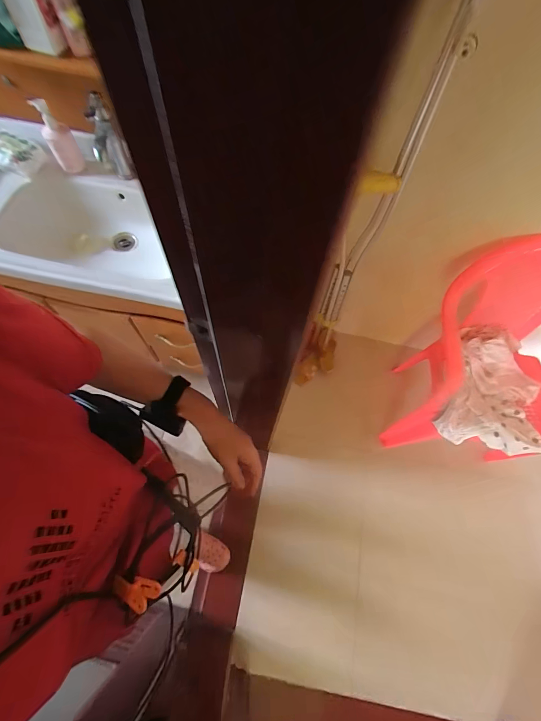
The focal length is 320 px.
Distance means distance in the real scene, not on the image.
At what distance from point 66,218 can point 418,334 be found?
4.805ft

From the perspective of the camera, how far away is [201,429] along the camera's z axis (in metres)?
0.478

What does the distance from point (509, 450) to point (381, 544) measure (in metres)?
0.589

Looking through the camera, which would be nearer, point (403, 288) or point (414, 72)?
point (414, 72)

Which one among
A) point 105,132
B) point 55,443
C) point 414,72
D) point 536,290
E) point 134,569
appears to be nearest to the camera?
point 55,443

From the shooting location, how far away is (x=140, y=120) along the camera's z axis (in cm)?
23.2

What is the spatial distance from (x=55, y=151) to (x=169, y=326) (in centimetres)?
55.9

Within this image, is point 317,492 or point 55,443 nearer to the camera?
point 55,443

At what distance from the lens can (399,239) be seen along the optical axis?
164.1 centimetres

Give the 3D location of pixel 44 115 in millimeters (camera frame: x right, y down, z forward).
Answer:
(-562, -611, 807)

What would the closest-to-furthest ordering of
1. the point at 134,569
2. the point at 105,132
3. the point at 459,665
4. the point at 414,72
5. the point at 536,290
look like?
the point at 134,569, the point at 414,72, the point at 105,132, the point at 536,290, the point at 459,665

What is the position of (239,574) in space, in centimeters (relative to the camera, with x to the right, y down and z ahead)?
(-11.8, 80.8, 122.4)

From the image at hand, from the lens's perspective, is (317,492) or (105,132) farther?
(317,492)

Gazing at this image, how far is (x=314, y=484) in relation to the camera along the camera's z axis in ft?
4.383

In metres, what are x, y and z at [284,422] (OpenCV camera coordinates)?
(0.067, 0.291, 1.512)

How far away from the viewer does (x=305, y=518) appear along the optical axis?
1301 millimetres

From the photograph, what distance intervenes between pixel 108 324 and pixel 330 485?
3.373ft

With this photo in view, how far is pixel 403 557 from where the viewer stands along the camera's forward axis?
1.258 meters

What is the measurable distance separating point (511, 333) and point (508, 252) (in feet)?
1.091

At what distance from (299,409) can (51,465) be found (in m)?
1.299

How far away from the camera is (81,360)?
33.9 cm

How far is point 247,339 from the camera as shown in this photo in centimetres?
103.4

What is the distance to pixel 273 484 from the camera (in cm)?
132.0
